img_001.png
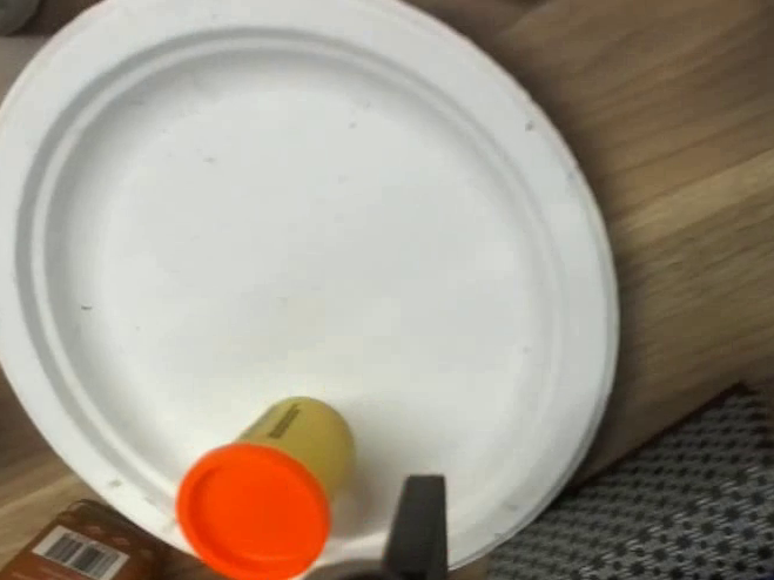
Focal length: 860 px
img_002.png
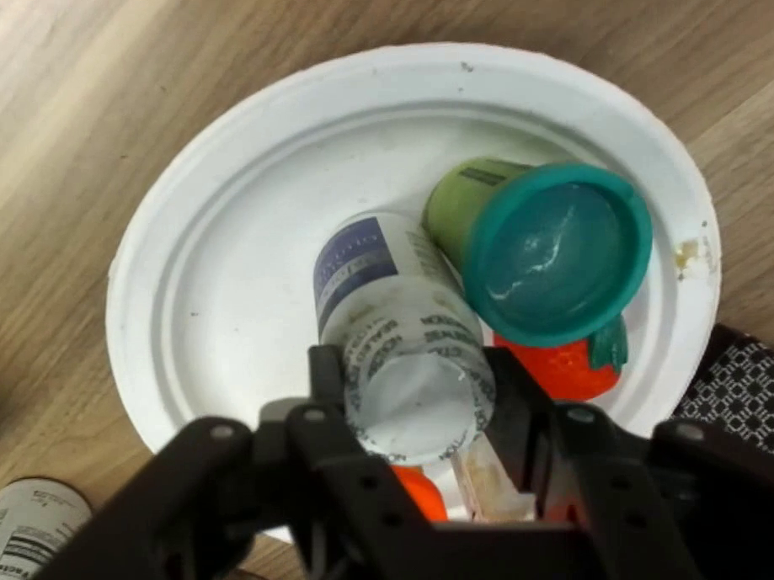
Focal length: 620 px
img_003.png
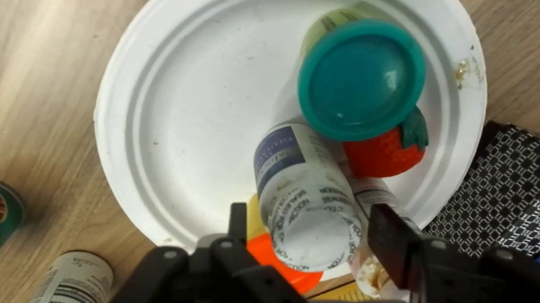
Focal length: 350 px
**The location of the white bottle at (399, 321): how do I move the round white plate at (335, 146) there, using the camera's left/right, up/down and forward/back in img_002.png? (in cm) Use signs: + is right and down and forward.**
[1.3, 5.5, -5.1]

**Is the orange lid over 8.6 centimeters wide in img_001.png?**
No.

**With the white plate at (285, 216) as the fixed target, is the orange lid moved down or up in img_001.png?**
up

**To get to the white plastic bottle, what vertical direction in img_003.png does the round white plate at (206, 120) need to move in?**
down

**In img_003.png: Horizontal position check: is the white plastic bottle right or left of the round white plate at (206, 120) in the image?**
right

